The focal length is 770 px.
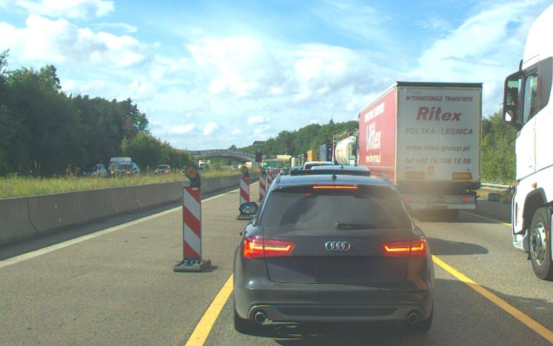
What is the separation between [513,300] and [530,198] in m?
2.89

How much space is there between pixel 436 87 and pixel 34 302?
1584cm

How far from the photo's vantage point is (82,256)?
43.9 ft

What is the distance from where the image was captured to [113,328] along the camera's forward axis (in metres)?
7.47

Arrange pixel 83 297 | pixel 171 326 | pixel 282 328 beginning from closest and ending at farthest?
pixel 282 328 < pixel 171 326 < pixel 83 297

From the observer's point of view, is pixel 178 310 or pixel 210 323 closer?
pixel 210 323

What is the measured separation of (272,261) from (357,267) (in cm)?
71

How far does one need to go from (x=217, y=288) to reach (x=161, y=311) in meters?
1.60

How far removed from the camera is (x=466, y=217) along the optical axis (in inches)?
965

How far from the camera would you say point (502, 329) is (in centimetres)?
734

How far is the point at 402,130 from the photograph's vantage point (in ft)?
73.2

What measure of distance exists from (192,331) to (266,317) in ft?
3.49

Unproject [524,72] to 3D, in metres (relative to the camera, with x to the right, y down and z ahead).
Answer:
(3.82, -1.47, 11.69)

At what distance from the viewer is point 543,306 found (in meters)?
8.53

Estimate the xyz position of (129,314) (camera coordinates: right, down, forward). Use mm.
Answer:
(-1536, 1413, 8281)

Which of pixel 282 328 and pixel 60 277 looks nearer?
pixel 282 328

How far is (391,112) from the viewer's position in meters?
23.8

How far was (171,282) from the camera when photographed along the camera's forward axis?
10460 millimetres

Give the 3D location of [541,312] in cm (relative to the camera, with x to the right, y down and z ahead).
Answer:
(286, 143, 818)

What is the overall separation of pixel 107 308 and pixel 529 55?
283 inches

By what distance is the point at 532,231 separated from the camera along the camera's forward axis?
1148 cm

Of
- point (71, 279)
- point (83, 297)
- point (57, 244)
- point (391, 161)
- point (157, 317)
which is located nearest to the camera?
point (157, 317)

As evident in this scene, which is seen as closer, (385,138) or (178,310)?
(178,310)
